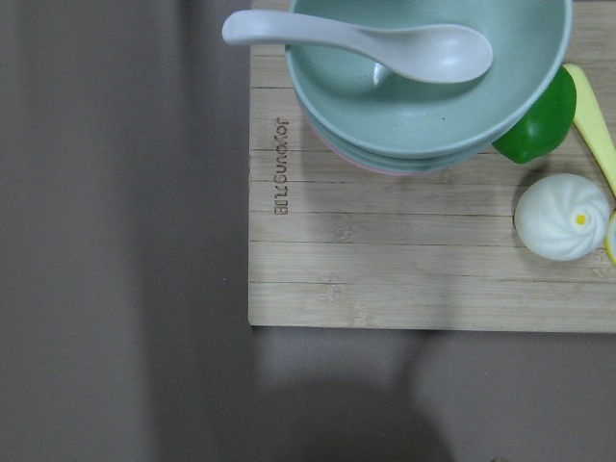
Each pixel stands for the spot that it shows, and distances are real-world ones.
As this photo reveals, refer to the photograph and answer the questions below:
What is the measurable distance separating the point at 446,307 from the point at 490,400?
0.085m

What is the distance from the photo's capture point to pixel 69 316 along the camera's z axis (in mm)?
355

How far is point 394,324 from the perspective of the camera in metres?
0.336

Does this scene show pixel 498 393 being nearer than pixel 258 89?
No

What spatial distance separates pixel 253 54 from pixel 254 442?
0.299 metres

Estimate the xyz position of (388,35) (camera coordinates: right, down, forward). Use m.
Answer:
(0.043, -0.107, 0.244)

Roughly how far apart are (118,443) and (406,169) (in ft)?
1.029

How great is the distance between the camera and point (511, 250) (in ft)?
1.082

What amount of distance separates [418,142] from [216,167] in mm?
164

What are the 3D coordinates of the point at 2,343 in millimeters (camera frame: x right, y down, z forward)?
(-248, 92, 359)

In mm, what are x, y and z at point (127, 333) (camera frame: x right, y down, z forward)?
(-145, 83, 354)

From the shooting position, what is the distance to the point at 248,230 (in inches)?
13.08

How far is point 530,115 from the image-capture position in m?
0.276

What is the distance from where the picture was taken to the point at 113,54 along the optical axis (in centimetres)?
34.4

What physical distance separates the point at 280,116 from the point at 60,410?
11.58 inches

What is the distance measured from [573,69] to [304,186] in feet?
0.679

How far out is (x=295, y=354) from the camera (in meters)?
0.350

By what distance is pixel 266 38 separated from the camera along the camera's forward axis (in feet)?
0.729

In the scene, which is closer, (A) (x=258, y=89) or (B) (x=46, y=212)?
(A) (x=258, y=89)

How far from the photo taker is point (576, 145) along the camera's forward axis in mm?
322
